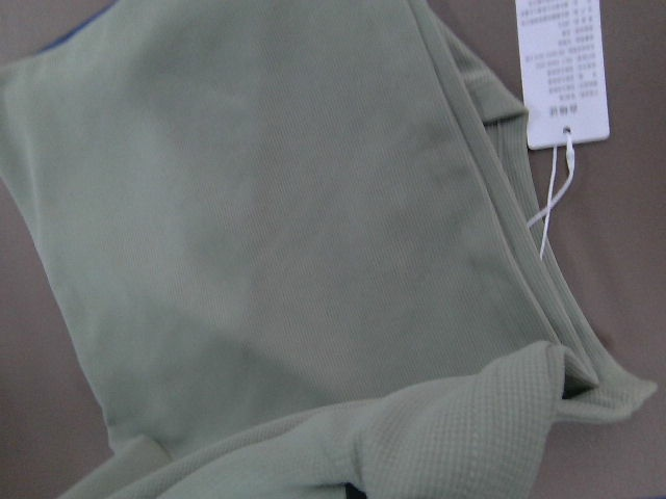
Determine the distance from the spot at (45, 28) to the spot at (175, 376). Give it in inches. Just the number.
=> 11
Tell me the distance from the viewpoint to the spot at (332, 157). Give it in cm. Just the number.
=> 29
